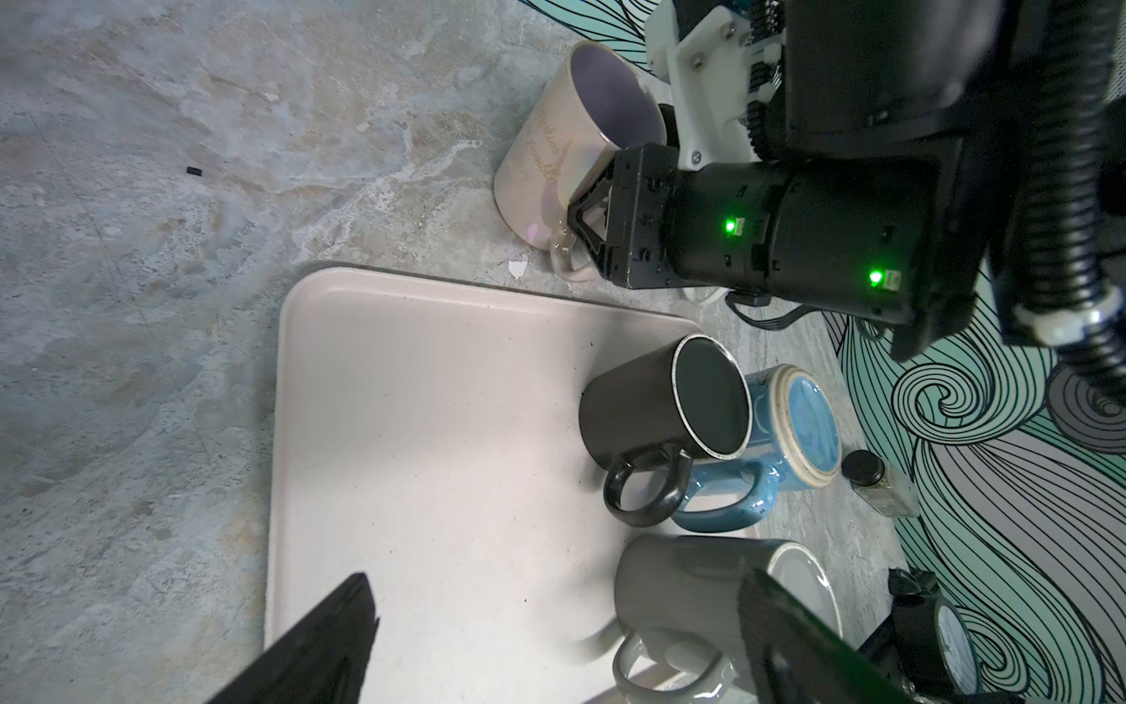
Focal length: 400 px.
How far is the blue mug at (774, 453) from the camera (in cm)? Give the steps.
Real size ≈ 12.3 cm
Edge pixels: (731, 530), (815, 383)
Size in the image = √((815 - 731)² + (530 - 383)²) = 169 px
Depth = focal length × real size / size in the image = 400 × 12.3 / 169 = 29.1 cm
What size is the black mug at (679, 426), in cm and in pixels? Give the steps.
Real size ≈ 12.0 cm
Edge pixels: (597, 462), (749, 396)
Size in the image = √((749 - 597)² + (462 - 396)²) = 166 px
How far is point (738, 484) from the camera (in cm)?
28.7
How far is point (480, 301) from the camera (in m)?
0.29
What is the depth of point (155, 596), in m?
0.17
